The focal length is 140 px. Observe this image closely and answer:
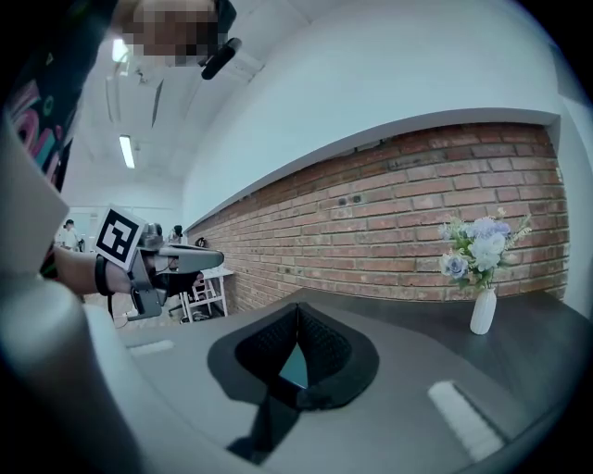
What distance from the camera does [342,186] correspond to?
0.62 m

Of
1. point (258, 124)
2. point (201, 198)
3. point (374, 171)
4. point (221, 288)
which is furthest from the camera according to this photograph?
point (201, 198)

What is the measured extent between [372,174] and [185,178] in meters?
4.19

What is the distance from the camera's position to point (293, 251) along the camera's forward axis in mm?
812

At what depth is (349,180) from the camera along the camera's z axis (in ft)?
1.95

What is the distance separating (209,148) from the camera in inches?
61.22

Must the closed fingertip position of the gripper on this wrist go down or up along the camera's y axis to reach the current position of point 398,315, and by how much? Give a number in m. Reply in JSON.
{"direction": "down", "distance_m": 0.227}

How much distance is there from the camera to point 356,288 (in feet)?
1.89

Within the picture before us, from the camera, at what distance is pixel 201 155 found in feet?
6.13

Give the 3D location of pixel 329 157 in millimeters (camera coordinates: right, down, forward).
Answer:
(155, -374, 642)

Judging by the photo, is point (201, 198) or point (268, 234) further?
point (201, 198)

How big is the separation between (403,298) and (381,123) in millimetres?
662

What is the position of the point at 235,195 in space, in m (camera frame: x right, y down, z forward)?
(-0.496, -0.292, 1.038)

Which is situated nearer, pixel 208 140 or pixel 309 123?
pixel 309 123

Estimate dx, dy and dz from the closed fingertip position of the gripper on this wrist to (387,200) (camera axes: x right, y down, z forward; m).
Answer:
(0.363, -0.181, 0.388)

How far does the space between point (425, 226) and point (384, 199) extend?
0.19m

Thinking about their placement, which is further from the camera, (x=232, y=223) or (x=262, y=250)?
(x=232, y=223)

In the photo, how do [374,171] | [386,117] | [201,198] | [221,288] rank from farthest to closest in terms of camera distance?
[201,198] → [221,288] → [374,171] → [386,117]

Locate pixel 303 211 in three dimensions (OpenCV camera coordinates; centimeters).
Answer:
(2.8, -11.6, 76.3)

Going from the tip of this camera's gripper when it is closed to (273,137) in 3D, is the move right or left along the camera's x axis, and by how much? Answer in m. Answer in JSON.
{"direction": "left", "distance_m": 0.135}

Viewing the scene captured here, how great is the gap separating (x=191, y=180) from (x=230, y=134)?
1872 millimetres

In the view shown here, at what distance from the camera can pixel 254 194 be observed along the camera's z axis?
106.4 cm

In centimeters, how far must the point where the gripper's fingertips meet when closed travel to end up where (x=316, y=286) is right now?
65.8

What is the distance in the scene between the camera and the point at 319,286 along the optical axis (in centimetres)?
70.1

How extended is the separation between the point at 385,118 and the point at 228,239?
153.6 cm

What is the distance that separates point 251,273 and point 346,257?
2.683ft

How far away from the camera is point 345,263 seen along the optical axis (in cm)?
61.3
